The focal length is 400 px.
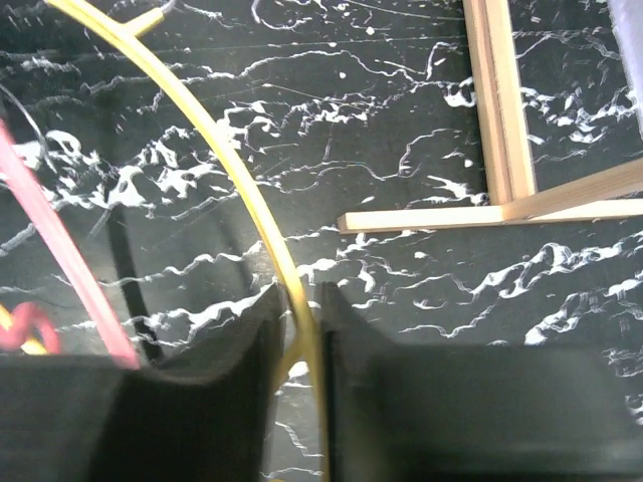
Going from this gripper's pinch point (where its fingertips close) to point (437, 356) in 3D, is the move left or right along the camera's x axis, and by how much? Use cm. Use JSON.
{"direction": "right", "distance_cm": 1.8}

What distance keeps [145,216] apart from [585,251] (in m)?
0.361

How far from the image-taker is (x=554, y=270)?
0.335 m

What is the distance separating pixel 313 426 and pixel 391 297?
108 millimetres

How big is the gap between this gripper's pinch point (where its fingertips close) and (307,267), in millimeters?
141

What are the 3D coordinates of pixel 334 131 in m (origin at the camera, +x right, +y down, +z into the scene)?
(0.009, -0.088, 0.307)

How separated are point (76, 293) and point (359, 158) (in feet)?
0.721

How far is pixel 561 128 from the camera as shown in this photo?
35.4 centimetres

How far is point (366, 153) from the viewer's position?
31.0 centimetres

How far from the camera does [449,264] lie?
1.031ft

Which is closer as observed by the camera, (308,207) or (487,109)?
(308,207)

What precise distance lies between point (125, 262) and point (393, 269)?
0.191m

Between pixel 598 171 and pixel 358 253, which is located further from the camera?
pixel 598 171

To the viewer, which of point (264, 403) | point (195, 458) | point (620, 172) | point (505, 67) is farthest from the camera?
point (505, 67)

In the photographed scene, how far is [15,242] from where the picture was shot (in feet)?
0.824

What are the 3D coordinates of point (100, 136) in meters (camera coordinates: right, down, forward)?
(-0.152, -0.075, 0.270)

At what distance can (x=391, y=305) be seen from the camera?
30.0 cm

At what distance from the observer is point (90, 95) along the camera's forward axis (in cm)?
27.1

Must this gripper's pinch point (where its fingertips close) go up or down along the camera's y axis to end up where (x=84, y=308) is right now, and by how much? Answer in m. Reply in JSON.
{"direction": "down", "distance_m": 0.025}

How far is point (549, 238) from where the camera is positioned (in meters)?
0.338

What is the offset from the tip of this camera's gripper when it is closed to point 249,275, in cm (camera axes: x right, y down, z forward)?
(-4.3, 0.5, 13.1)

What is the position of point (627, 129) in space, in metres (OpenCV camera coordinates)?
(0.289, -0.110, 0.370)

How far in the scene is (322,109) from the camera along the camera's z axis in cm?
30.7

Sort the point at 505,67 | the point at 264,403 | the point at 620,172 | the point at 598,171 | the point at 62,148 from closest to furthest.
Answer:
1. the point at 264,403
2. the point at 620,172
3. the point at 62,148
4. the point at 505,67
5. the point at 598,171

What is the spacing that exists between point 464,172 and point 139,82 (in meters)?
0.259

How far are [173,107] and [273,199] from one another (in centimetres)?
9.7

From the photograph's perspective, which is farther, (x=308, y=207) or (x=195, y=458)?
(x=308, y=207)
